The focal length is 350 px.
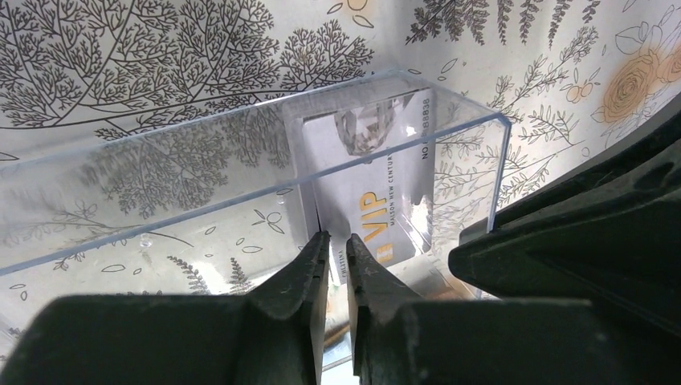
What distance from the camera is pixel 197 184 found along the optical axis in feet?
0.472

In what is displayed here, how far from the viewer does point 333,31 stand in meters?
0.131

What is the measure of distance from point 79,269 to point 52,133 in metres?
0.062

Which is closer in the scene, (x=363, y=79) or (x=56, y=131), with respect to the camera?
(x=56, y=131)

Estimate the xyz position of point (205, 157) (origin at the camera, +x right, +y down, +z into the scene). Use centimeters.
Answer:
(-5.5, -1.6, 13.9)

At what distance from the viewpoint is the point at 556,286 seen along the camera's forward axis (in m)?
0.113

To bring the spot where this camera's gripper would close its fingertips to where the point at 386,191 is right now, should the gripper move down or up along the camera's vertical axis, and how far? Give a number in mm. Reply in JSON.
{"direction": "up", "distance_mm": 21}

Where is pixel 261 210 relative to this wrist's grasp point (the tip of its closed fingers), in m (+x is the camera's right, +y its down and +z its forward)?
(-0.036, -0.012, 0.013)

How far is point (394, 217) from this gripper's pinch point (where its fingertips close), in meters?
0.029

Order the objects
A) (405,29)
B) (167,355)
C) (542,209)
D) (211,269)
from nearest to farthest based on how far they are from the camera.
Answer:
(167,355) < (542,209) < (405,29) < (211,269)

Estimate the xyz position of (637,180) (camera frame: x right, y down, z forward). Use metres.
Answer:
(0.072, -0.004, 0.084)

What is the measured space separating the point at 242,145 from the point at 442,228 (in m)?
0.137

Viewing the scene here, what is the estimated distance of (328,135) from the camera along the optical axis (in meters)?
0.123

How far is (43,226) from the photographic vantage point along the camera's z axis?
131mm

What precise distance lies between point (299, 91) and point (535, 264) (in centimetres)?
10.7

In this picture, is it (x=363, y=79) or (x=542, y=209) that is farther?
(x=363, y=79)

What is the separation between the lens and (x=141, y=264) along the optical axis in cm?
15.4

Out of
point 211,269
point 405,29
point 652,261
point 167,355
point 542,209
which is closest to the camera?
point 167,355

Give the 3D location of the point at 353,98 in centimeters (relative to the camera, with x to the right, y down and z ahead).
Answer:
(0.4, -3.7, 13.1)

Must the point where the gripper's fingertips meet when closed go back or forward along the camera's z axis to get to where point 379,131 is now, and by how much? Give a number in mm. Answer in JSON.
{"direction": "back", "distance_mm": 20}

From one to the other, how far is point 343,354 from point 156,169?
18.1cm

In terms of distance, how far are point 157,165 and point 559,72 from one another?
0.664 feet

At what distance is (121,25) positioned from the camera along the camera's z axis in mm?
107

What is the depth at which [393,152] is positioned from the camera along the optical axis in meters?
0.133

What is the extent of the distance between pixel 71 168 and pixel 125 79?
1.54 inches

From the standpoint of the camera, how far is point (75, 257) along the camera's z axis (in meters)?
0.141

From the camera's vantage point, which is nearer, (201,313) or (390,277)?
(201,313)
